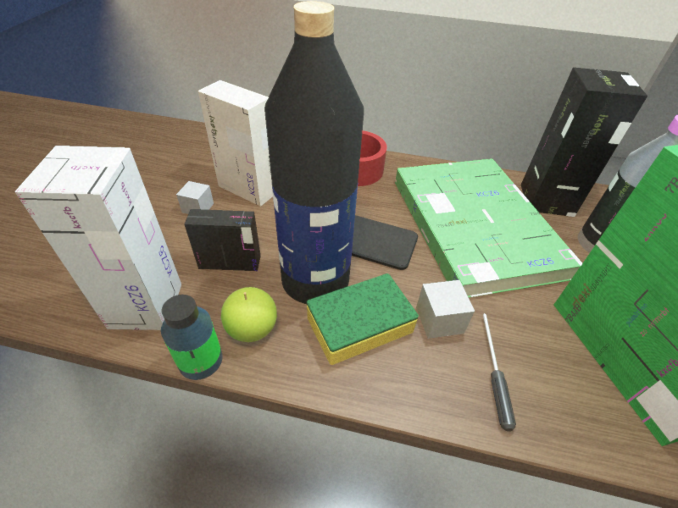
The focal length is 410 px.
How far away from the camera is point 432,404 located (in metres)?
0.415

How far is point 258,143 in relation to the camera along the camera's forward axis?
21.80 inches

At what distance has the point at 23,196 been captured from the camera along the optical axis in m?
0.324

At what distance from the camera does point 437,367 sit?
1.456 ft

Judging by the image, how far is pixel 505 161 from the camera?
237.3 centimetres

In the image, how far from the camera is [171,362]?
1.430 ft

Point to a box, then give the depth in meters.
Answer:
(103, 232), 0.352 meters

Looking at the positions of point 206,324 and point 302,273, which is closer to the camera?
point 206,324

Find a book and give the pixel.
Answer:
(483, 228)

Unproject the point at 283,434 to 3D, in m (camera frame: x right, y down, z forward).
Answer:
(-0.172, 0.560, 1.255)

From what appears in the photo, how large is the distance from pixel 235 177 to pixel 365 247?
22.7 centimetres

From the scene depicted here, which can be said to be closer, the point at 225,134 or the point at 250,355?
the point at 250,355

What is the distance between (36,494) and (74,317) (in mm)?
1024

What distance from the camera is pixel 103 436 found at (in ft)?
4.040

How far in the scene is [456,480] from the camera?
118.4 cm

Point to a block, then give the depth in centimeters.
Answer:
(444,309), 44.3 centimeters

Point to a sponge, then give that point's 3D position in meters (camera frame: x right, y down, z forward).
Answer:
[360, 317], at (0.024, 0.070, 0.445)

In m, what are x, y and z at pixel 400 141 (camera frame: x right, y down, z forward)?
(0.376, -0.687, 2.478)

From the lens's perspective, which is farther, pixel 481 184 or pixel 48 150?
pixel 48 150

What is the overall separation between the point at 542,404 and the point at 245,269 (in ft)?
1.231

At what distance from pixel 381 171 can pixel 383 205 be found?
7.3cm
